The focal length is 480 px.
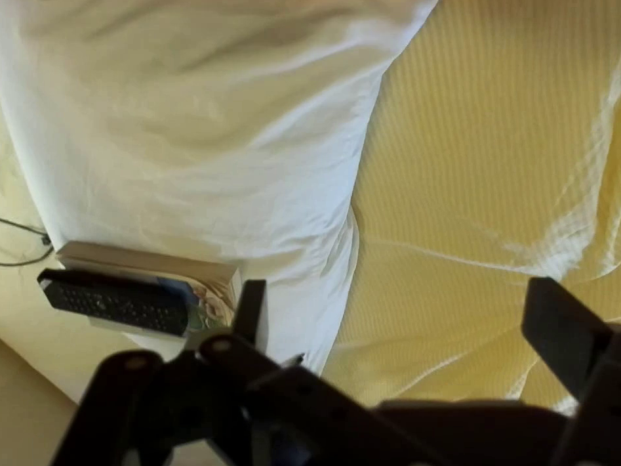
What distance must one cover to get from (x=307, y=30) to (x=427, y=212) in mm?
269

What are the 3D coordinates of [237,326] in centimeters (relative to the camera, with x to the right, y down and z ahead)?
(-1.9, 2.5, 12.8)

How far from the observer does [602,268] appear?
1.732ft

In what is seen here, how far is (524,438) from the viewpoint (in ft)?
0.286

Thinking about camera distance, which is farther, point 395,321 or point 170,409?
point 395,321

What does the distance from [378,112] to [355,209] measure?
135mm

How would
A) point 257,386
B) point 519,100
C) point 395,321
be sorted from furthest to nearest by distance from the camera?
point 395,321 > point 519,100 > point 257,386

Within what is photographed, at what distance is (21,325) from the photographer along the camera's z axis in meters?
1.154

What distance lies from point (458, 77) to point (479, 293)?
291 millimetres

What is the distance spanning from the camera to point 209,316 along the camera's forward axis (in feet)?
1.742

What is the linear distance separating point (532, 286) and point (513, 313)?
20.24 inches

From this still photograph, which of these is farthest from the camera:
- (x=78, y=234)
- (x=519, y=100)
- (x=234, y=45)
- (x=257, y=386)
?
(x=78, y=234)

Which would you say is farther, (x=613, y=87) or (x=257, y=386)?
(x=613, y=87)

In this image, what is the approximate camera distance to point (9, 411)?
1316 millimetres

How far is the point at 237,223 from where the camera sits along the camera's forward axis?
18.09 inches

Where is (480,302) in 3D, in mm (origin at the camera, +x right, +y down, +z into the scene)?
(222, 91, 628)

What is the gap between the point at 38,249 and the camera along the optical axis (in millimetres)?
911

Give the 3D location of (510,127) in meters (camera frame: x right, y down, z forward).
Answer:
(0.188, -0.099, 0.453)

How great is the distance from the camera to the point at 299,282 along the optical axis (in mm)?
551

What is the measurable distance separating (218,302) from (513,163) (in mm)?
331

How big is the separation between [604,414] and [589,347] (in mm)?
47

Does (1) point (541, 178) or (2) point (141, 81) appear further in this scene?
(1) point (541, 178)

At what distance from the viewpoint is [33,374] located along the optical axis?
1.394 m
